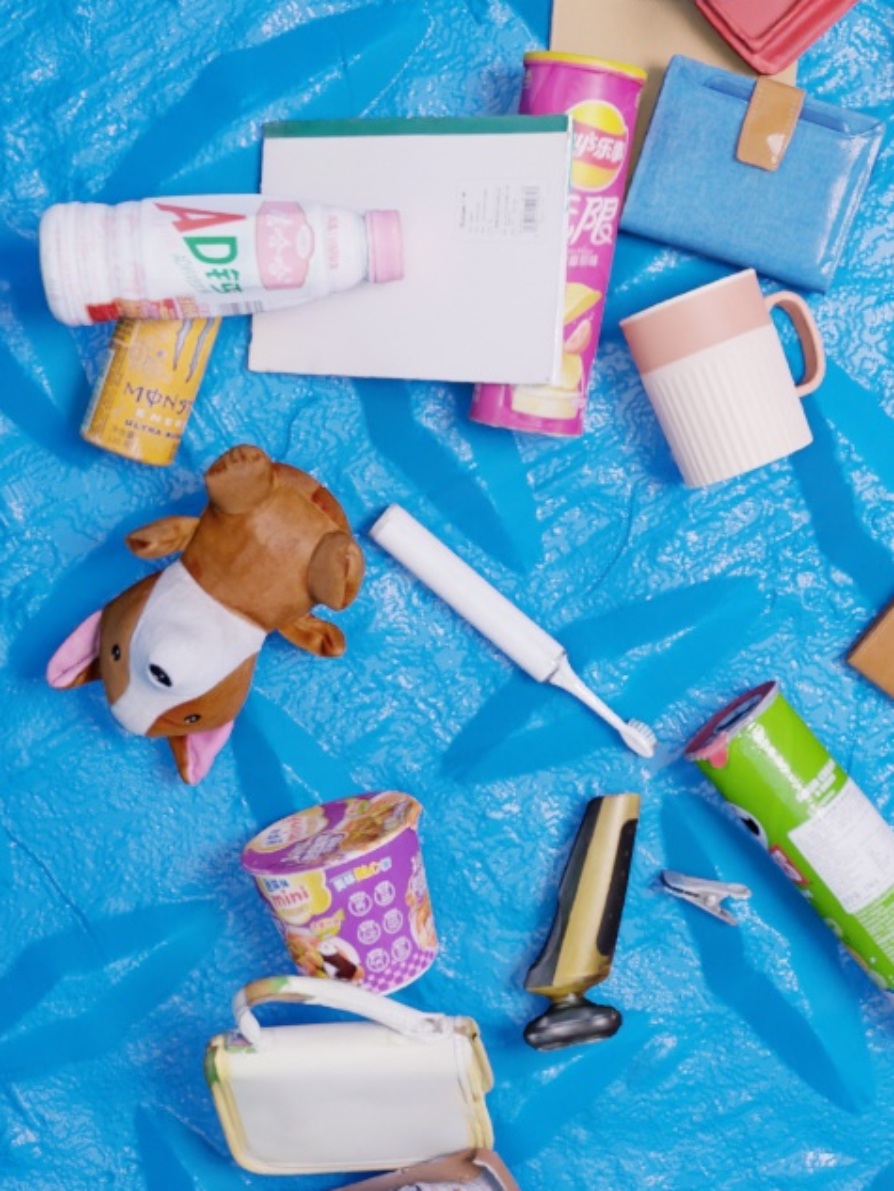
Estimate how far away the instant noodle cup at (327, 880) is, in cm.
104.6
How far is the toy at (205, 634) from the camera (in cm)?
102.6
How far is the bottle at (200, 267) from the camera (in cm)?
96.7
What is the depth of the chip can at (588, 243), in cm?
99.9
